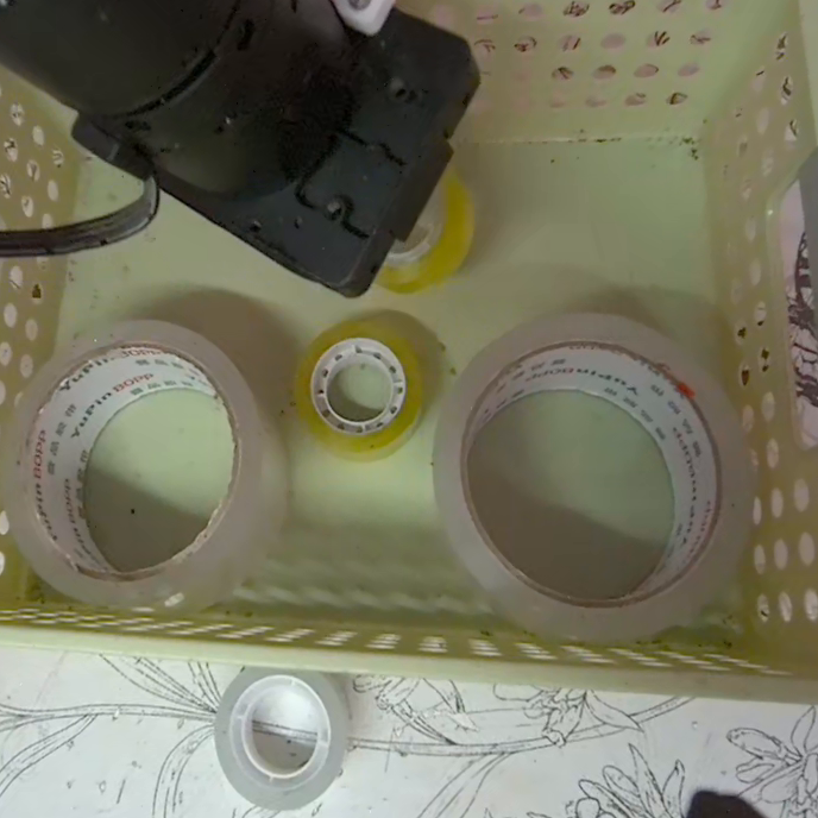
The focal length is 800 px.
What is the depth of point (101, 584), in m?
0.270
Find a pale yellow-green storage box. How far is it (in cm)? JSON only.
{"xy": [659, 104], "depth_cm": 31.5}
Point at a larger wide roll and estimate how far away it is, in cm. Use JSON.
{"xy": [603, 357], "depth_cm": 27.4}
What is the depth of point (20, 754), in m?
0.310
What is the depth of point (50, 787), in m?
0.305
